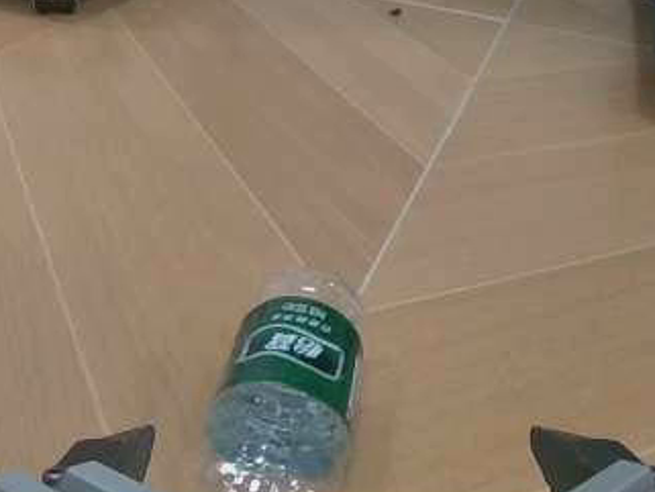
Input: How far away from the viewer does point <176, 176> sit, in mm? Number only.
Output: 567
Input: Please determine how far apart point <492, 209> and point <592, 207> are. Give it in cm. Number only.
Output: 7.7
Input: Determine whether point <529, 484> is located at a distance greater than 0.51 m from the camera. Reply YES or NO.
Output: NO
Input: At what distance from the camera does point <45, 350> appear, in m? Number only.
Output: 0.404
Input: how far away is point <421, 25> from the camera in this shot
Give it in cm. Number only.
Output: 89.3
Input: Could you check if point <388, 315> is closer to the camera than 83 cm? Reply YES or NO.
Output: YES
